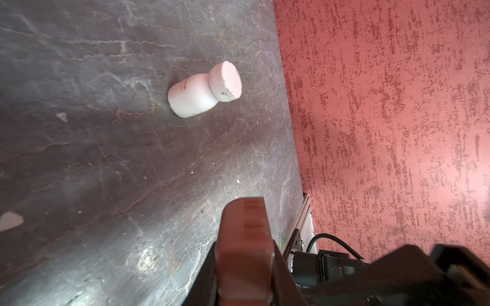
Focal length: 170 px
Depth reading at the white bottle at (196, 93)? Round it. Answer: 16 centimetres, roughly.
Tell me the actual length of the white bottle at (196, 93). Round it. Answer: Around 8 centimetres long.
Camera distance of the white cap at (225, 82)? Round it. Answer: About 15 centimetres from the camera.
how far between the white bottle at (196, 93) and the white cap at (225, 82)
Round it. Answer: Straight line: 3 centimetres.
